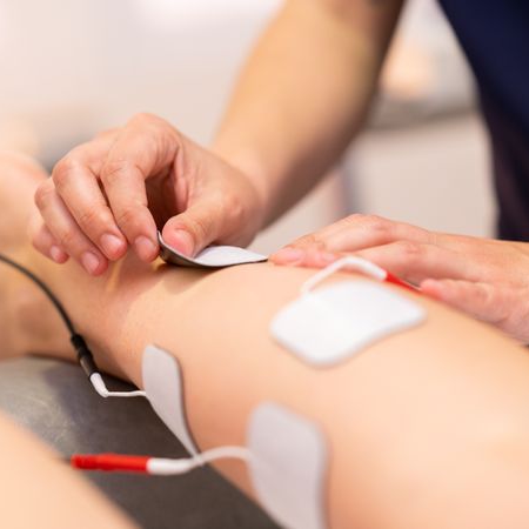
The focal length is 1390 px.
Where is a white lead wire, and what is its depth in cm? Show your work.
Position in the image: (341, 265)
Edge pixels: (302, 283), (382, 268)
Span in pixels = √((382 - 302)² + (283 - 268)²) = 81 px
Physical span ≈ 3.1 cm
Distance from the camera = focal length × physical span / span in pixels = 1390 × 3.1 / 81 = 53.2 cm
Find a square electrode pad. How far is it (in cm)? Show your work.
Position in the image: (342, 320)
Edge pixels: (272, 334), (419, 305)
Span in pixels = √((419 - 272)² + (334 - 305)²) = 150 px
Physical span ≈ 5.4 cm
Distance from the camera = focal length × physical span / span in pixels = 1390 × 5.4 / 150 = 50.0 cm
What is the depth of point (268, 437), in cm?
49.1
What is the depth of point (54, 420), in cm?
63.6
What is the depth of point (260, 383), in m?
0.50
